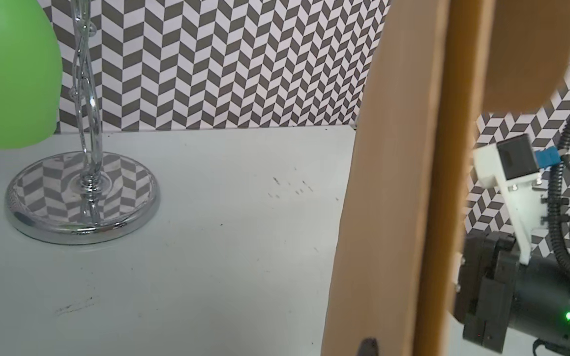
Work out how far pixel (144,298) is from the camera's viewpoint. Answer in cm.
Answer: I'd estimate 42.0 cm.
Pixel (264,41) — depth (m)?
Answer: The camera is 0.646 m from pixel (264,41).
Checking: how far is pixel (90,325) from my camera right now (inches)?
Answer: It's 15.3 in away.
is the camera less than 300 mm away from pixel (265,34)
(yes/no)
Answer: no
